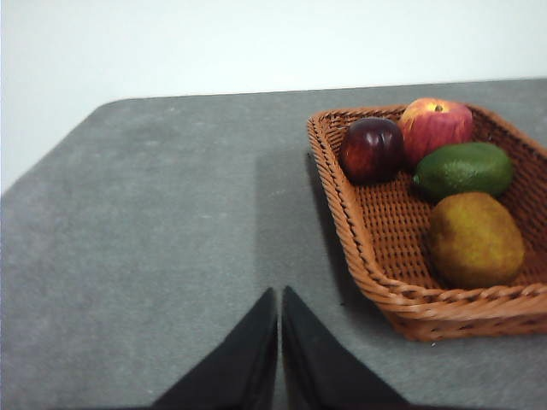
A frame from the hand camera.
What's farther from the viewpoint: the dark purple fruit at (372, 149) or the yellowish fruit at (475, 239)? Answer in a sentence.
Between the dark purple fruit at (372, 149) and the yellowish fruit at (475, 239), the one lying at greater depth is the dark purple fruit.

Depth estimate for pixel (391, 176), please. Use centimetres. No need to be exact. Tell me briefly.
The z-distance from the camera to pixel (391, 176) is 38 centimetres.

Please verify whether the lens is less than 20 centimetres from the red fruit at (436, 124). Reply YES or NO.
NO.

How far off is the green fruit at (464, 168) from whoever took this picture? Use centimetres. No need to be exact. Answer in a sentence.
Measured from the camera, the green fruit at (464, 168) is 33 centimetres away.

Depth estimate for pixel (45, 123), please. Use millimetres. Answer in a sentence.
The estimated depth of pixel (45, 123) from the camera is 705 millimetres.

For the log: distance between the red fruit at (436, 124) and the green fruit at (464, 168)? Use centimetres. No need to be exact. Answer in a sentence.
The vector from the red fruit at (436, 124) to the green fruit at (464, 168) has a length of 6 centimetres.

